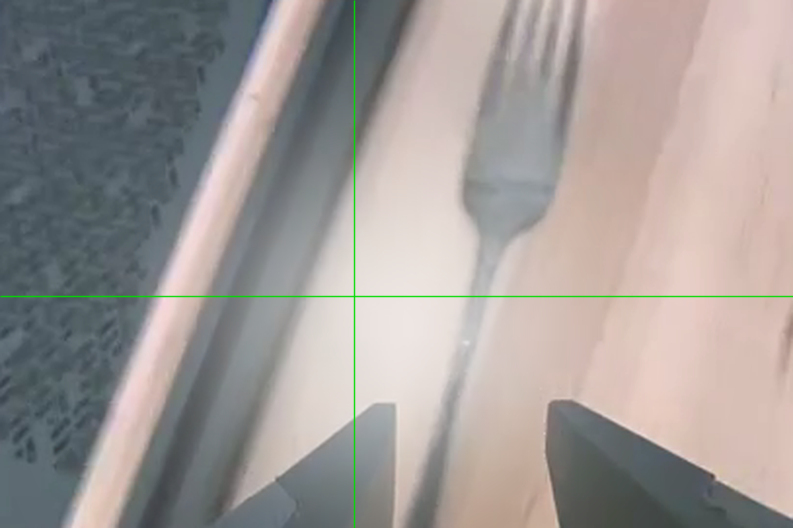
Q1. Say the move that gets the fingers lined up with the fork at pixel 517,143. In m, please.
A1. right 0.016 m / up 0.043 m

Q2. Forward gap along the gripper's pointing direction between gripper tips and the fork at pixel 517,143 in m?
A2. about 0.080 m

